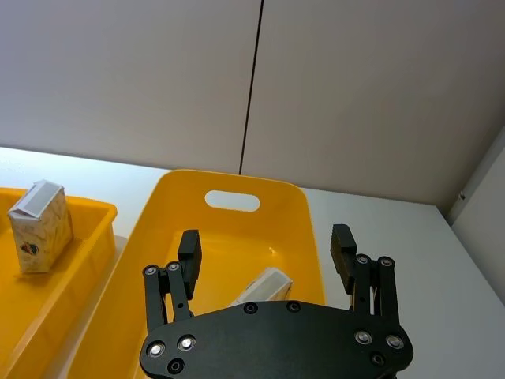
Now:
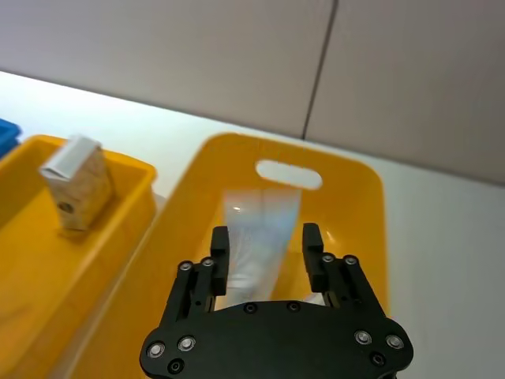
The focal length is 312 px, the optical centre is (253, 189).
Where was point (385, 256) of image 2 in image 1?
[316, 246]
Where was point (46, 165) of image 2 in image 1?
[15, 207]
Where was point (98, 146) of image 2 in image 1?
[62, 189]
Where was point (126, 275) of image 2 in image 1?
[109, 285]
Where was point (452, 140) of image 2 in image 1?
[356, 166]
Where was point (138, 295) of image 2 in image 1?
[117, 307]
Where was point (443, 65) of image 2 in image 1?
[338, 110]
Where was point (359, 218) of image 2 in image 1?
[294, 229]
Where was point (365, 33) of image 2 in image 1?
[279, 90]
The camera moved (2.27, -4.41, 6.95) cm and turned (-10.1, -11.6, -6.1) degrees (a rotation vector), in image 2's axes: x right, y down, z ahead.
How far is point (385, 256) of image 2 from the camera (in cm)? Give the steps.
In image 1: (316, 246)
Lens distortion: small
With the camera's turn undone = (316, 246) rotated by (10.1, 11.6, 6.1) degrees = (380, 202)
Shift in y = 202 − 256 = -54 px
Pixels from centre = 202 − 189 = 13 px
Depth = (focal length × move down − pixels from centre × move ahead) / shift = (312 × (-4.41) − 13 × 6.95) / (-54) = (-1375.92 − 90.35) / (-54) = -1466.27 / (-54) = 27.2 cm
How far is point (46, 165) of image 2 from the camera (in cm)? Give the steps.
In image 1: (15, 207)
Lens distortion: small
With the camera's turn undone = (15, 207) rotated by (10.1, 11.6, 6.1) degrees = (103, 133)
Shift in x = 103 − 46 = 57 px
Pixels from centre = 103 − 253 = -150 px
Depth = (focal length × move right − pixels from centre × move ahead) / shift = (312 × 2.27 − (-150) × 6.95) / 57 = (708.24 − (-1042.5)) / 57 = 1750.74 / 57 = 30.7 cm
